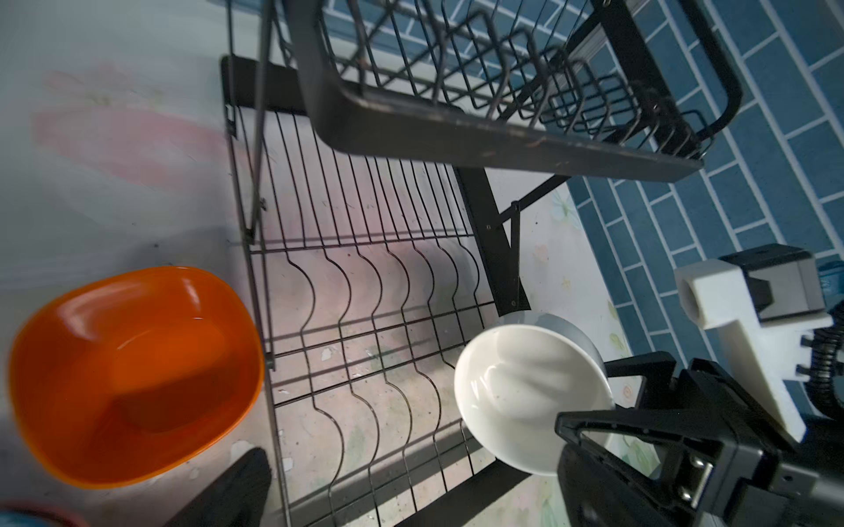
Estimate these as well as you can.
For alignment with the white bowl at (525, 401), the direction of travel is right.
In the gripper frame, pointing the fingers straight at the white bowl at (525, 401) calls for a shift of 0.095 m to the right and 0.107 m down.
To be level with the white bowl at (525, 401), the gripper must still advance 0.116 m.
